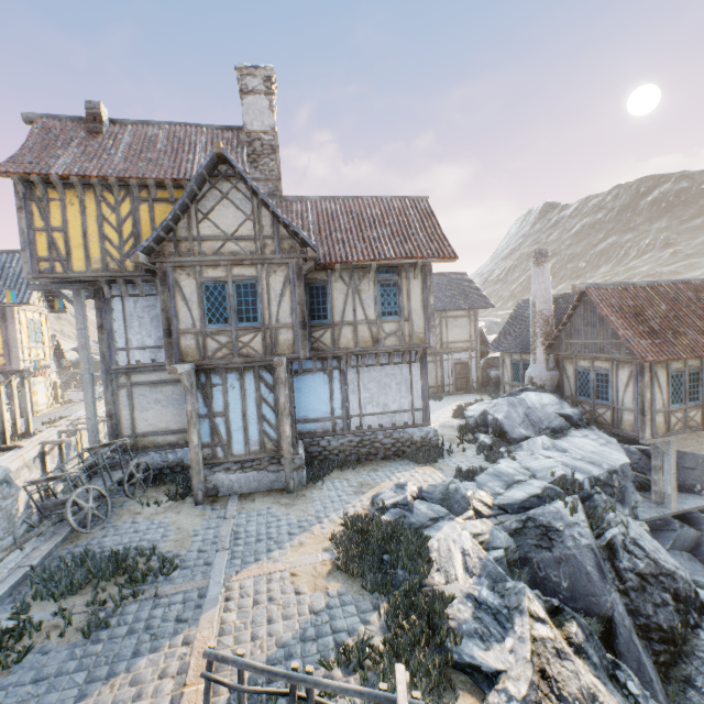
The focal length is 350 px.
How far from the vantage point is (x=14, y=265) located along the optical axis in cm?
1781

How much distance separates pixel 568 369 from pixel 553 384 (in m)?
1.00

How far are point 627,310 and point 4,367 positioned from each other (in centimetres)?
2771

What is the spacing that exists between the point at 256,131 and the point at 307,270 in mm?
6416

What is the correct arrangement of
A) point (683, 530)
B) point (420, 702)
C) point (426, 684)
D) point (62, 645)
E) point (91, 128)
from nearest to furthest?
point (420, 702), point (426, 684), point (62, 645), point (91, 128), point (683, 530)

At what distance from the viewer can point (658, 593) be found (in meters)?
8.19

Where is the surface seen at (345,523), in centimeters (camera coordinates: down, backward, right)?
(407, -837, -14)

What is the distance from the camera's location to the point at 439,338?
2411 centimetres

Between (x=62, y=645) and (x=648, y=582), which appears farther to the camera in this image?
(x=648, y=582)

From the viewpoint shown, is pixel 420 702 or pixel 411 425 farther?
pixel 411 425

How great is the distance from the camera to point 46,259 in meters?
10.8

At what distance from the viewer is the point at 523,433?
13180 mm

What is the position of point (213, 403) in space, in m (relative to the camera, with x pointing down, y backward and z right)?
(1.54, -10.59, -4.15)

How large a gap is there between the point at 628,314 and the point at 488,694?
14.5 m

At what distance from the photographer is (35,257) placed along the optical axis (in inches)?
423

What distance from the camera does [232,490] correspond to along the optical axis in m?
10.7

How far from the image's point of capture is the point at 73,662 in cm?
529

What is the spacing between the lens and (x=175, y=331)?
10.1 meters

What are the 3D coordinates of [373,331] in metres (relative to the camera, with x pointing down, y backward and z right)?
(-0.71, -12.23, 0.75)

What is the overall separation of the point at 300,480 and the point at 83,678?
6451mm

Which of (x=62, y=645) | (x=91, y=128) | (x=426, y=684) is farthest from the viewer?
(x=91, y=128)

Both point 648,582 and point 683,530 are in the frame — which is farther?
point 683,530

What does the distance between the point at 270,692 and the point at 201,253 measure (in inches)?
387
